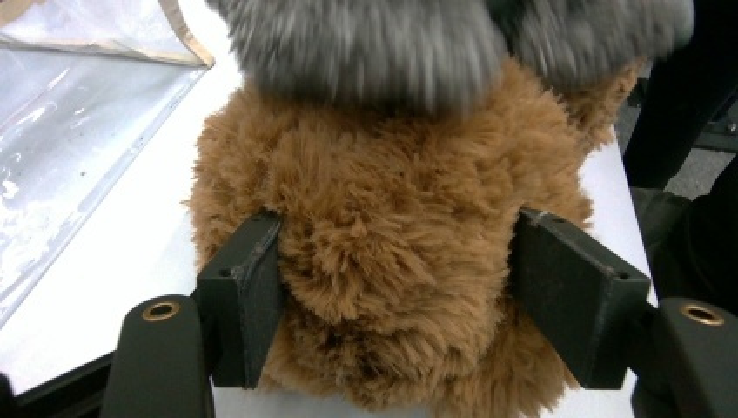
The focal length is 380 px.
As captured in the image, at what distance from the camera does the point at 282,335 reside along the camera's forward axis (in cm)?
9.5

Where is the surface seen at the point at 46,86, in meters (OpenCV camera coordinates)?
(-0.243, -0.093, 0.282)

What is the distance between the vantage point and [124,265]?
7.72 inches

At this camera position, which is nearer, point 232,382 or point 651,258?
point 232,382

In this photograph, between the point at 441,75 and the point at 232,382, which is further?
the point at 441,75

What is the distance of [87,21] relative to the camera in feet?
1.088

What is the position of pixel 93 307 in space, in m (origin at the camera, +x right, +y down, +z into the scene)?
(-0.135, 0.048, 0.183)

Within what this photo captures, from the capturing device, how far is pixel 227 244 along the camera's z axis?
7.7 cm

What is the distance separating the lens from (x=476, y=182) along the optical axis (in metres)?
0.099

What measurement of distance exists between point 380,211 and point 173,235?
0.509 ft

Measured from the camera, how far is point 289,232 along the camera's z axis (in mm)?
87

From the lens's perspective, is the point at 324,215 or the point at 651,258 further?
the point at 651,258

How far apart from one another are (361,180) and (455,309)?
0.042 meters

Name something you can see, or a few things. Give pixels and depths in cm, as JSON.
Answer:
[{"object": "brown plush bear", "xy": [392, 262], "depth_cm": 9.6}]

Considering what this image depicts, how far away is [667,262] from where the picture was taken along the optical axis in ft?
0.948

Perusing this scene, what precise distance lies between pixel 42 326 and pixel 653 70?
546 millimetres

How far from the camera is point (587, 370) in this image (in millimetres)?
73
